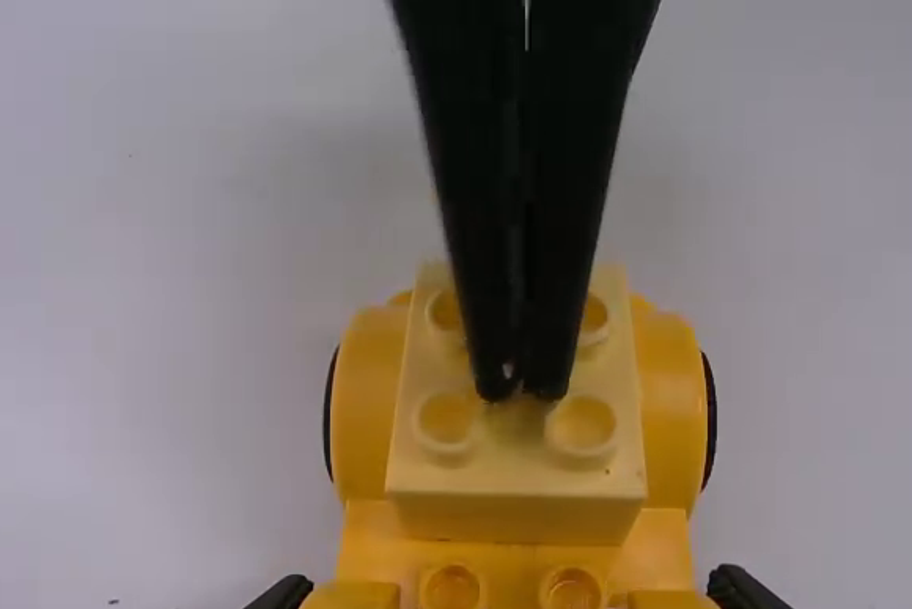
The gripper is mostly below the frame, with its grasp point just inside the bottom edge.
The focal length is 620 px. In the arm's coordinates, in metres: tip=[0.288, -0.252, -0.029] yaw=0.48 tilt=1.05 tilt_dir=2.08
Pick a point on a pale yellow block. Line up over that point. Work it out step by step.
Pale yellow block: at (518, 518)
Going straight down, the gripper lands at: (510, 606)
Gap right in the picture ≈ 0.003 m
Gap up in the picture ≈ 0.005 m
Picture right, in the arm's axes = (cos(yaw), sin(yaw)) = (cos(0.48), sin(0.48)) = (0.887, 0.462)
Picture up, in the arm's axes = (-sin(yaw), cos(yaw)) = (-0.462, 0.887)
Move = gap right × picture right + gap up × picture up = 0.003 × (0.887, 0.462) + 0.005 × (-0.462, 0.887) = (0.000, 0.006) m
Goal = tip + move = (0.288, -0.252) + (0.000, 0.006) = (0.288, -0.246) m
Length of the move = √(0.000² + 0.006²) = 0.006 m
Lined up before moving (within 0.02 m)? 0.006 < 0.02, so yes
